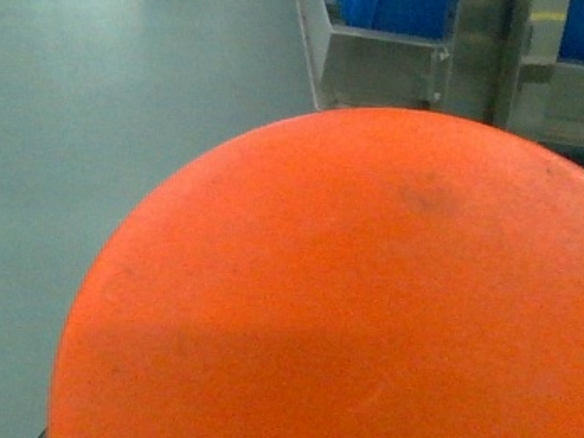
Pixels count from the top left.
Along the viewing direction, how far away is the surface at (366, 304)?
Somewhere near 75 mm.
Along the viewing direction, how far away is the surface at (483, 354)?
Somewhere near 72 mm.
Along the viewing direction, how far away is the surface at (317, 381)?
Somewhere near 71 mm.
Along the viewing direction, how far away is the surface at (243, 174)?
Somewhere near 89 mm.
Along the viewing direction, how far away is the surface at (443, 228)?
Somewhere near 82 mm.
Along the viewing direction, how far away is the surface at (260, 307)?
Somewhere near 75 mm.
